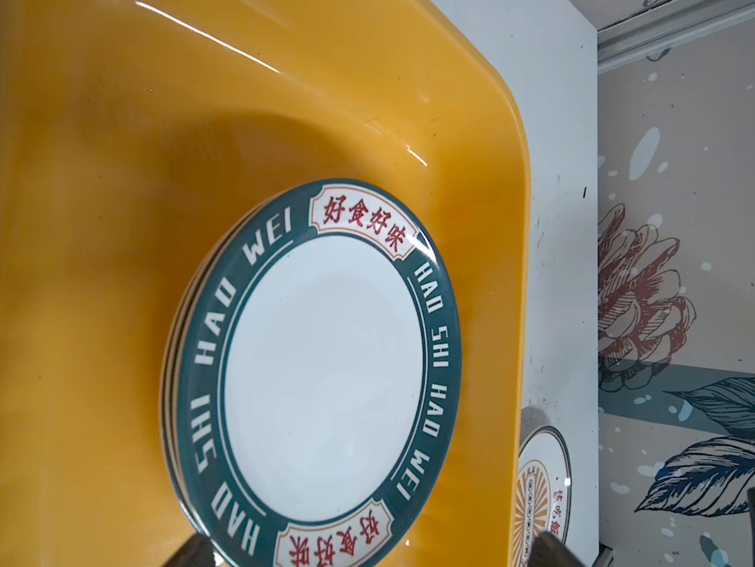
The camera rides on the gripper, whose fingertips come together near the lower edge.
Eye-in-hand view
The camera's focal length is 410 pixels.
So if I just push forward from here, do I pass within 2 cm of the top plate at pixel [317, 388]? No.
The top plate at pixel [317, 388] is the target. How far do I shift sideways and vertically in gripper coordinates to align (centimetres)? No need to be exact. To line the gripper up with the top plate at pixel [317, 388] in its own frame, it should move 3 cm left and 3 cm down.
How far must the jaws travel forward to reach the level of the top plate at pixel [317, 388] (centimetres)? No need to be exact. Along the gripper's pointing direction, the top plate at pixel [317, 388] lies ahead of the fingertips by 10 cm.
